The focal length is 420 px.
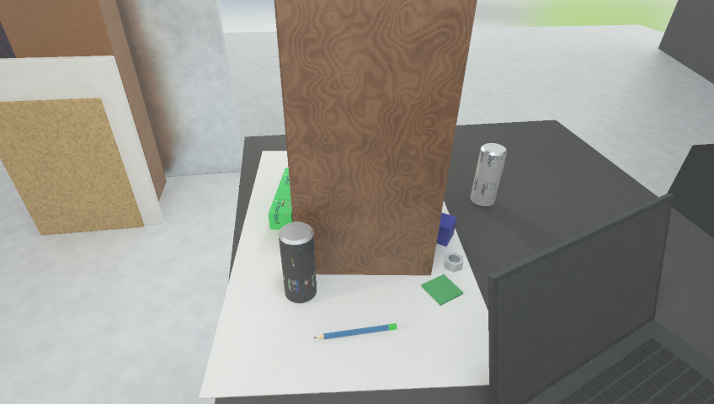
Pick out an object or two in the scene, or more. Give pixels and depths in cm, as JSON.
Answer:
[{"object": "tile", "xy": [442, 289], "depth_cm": 71.4}, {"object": "can", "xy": [488, 174], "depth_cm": 87.6}, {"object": "nut", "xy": [451, 259], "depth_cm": 77.5}, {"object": "pencil", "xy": [357, 332], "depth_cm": 63.6}]

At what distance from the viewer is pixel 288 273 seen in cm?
64.9

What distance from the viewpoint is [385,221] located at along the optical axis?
0.678 metres

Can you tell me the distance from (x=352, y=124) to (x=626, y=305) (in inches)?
18.65

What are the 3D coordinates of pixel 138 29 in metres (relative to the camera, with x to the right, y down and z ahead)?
(-0.937, -0.738, 1.806)

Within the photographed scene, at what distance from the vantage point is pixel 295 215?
0.669m

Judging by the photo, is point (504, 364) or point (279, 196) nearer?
point (504, 364)

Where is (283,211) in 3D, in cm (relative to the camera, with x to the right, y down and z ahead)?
(-14.5, 1.9, 82.8)

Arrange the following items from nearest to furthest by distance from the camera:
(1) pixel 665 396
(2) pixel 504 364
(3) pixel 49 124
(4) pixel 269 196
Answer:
(2) pixel 504 364, (1) pixel 665 396, (4) pixel 269 196, (3) pixel 49 124

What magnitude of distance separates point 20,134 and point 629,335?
6.385ft

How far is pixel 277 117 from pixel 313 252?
93.41 inches

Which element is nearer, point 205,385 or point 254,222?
point 205,385

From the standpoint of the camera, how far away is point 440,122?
0.580 m

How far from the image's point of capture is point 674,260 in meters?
0.796

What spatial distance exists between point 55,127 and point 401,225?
1.513 m

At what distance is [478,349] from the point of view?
624 millimetres

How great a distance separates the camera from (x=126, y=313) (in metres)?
1.480

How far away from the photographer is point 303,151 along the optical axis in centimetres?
60.4
